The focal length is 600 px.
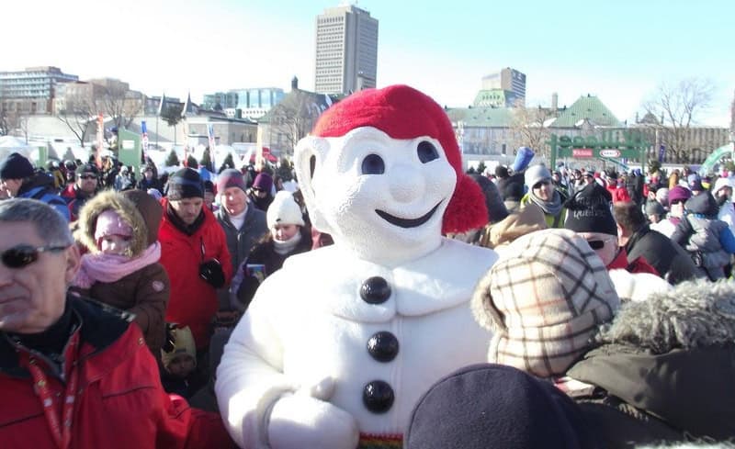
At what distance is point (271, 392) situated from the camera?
2.04 meters

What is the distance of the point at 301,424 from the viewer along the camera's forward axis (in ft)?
6.28

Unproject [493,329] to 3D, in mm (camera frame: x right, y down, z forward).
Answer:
(285, 236, 1352)

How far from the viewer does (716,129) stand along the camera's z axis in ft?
201

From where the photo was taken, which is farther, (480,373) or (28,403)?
(28,403)

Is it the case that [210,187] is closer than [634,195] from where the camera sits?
Yes

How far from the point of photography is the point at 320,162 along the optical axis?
7.57 feet

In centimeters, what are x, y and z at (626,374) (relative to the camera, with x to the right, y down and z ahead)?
(44, 25, 102)

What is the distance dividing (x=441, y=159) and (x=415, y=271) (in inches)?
18.0

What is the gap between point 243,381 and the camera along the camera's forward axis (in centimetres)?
213

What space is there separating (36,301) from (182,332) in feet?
5.37

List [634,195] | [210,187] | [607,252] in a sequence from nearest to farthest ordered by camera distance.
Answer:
[607,252], [210,187], [634,195]

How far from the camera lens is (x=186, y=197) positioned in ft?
12.4

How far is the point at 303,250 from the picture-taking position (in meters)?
4.00

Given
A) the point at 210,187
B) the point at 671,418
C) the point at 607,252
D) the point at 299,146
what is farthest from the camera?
the point at 210,187

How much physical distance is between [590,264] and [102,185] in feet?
42.2

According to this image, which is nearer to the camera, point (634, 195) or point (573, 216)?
point (573, 216)

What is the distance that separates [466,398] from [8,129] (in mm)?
73431

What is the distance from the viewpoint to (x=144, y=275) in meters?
2.93

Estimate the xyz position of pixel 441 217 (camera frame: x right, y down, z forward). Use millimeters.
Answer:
(290, -29, 2346)

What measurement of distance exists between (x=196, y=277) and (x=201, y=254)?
0.15 meters

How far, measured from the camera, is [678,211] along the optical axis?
6.82 meters

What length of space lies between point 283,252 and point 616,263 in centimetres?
201
